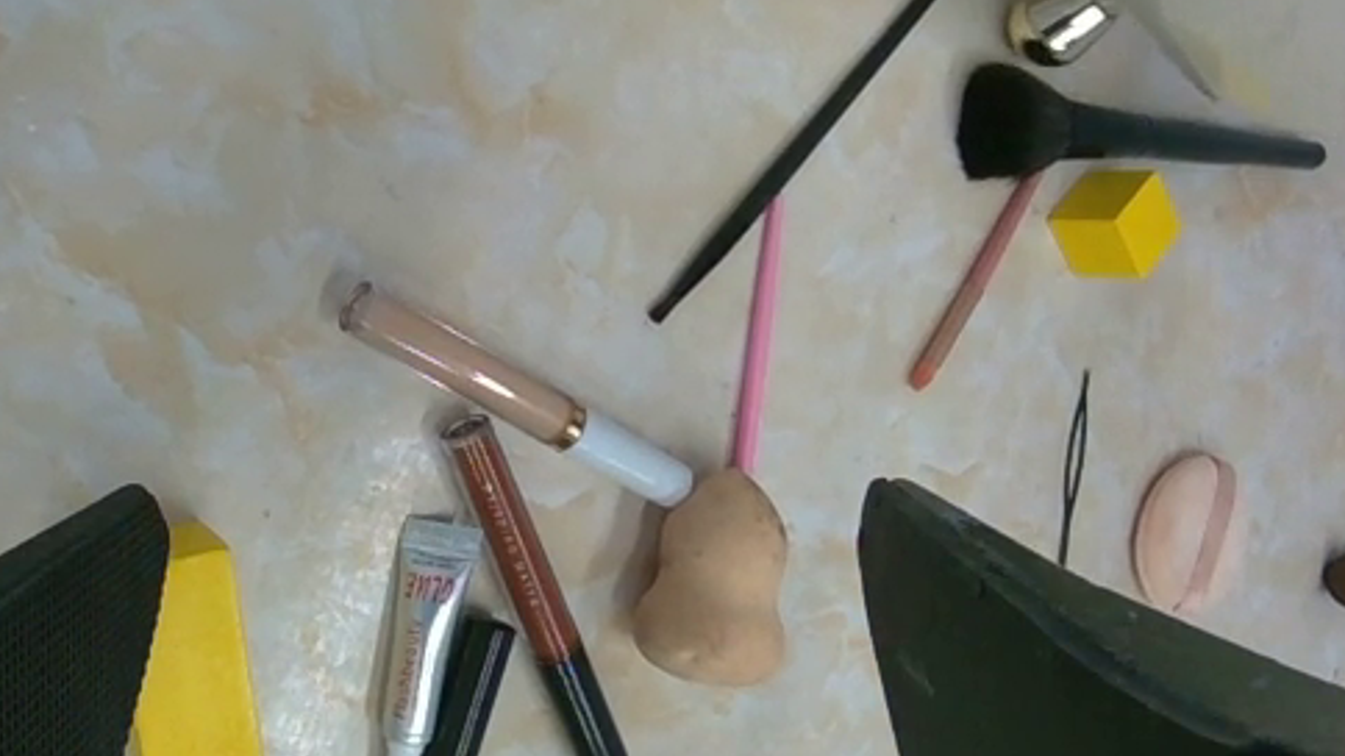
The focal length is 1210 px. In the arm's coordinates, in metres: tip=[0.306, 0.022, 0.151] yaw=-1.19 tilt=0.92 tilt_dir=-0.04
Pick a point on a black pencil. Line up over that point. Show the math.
Black pencil: pixel (798, 148)
Where the gripper would land: (219, 412)
Error right in the picture: about 0.163 m
Error up in the picture: about 0.067 m
Picture right, in the arm's axes = (cos(yaw), sin(yaw)) = (cos(-1.19), sin(-1.19)) = (0.372, -0.928)
Picture up, in the arm's axes = (-sin(yaw), cos(yaw)) = (0.928, 0.372)
Move = error right * picture right + error up * picture up = 0.163 * (0.372, -0.928) + 0.067 * (0.928, 0.372) = (0.123, -0.126) m
New position = tip + move = (0.306, 0.022) + (0.123, -0.126) = (0.429, -0.104) m
Length of the move = sqrt(0.123^2 + (-0.126)^2) = 0.176 m
Already lined up (within 0.02 m)? 0.176 >= 0.02, so no
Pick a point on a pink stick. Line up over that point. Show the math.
Pink stick: pixel (773, 218)
Where the gripper would land: (219, 412)
Error right in the picture: about 0.156 m
Error up in the picture: about 0.047 m
Picture right, in the arm's axes = (cos(yaw), sin(yaw)) = (cos(-1.19), sin(-1.19)) = (0.372, -0.928)
Picture up, in the arm's axes = (-sin(yaw), cos(yaw)) = (0.928, 0.372)
Move = error right * picture right + error up * picture up = 0.156 * (0.372, -0.928) + 0.047 * (0.928, 0.372) = (0.102, -0.127) m
New position = tip + move = (0.306, 0.022) + (0.102, -0.127) = (0.408, -0.105) m
Length of the move = sqrt(0.102^2 + (-0.127)^2) = 0.163 m
Already lined up (within 0.02 m)? 0.163 >= 0.02, so no
